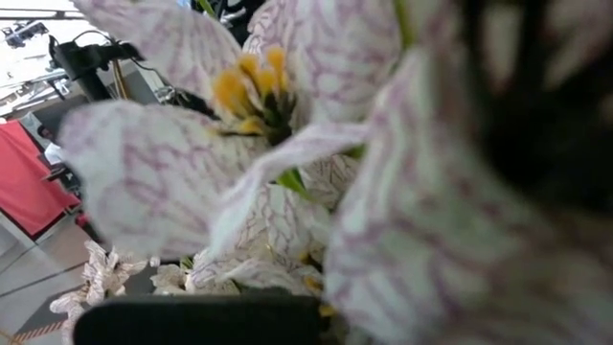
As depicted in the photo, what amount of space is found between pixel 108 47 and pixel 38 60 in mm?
4801

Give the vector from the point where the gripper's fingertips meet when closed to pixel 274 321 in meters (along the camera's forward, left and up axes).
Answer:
(-0.074, 0.014, 0.002)

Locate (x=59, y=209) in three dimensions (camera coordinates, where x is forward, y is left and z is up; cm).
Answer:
(456.7, 371.3, -50.6)

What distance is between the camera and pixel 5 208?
13.361ft

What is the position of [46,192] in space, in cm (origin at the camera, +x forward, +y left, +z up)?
(446.3, 382.4, -24.4)

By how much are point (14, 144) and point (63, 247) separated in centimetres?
182.9

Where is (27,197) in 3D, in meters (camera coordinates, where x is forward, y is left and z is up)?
(4.267, 3.922, -0.313)

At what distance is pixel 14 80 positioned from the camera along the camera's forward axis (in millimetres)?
4052

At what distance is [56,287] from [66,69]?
120.64 inches

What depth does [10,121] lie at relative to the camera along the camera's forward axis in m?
4.231

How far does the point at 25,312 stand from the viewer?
261.9 cm

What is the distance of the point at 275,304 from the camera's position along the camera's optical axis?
3.5 centimetres

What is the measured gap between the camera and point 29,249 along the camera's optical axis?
13.329 ft

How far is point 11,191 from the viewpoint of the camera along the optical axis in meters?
4.152

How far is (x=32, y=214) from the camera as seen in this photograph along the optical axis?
429.1 centimetres

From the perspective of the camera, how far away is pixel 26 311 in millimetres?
2629

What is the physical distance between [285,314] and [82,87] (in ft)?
2.900
